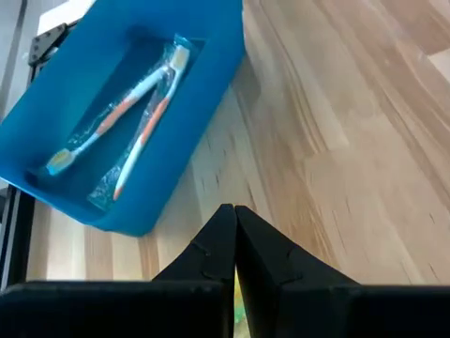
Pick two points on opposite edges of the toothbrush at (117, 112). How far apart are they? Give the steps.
Actual size ≈ 16.6 cm
Edge pixels: (48, 171), (166, 72)
Apparent size = √((166 − 48)² + (171 − 72)²) = 154 px
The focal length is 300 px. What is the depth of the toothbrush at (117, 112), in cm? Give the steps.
Distance from the camera = focal length × actual size ÷ apparent size = 300 × 16.6 ÷ 154 = 32.3 cm
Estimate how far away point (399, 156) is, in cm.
22.8
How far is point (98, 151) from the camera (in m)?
0.330
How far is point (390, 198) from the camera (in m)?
0.217
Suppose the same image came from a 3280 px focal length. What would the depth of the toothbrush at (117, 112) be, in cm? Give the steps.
Distance from the camera = focal length × actual size ÷ apparent size = 3280 × 16.6 ÷ 154 = 353.6 cm
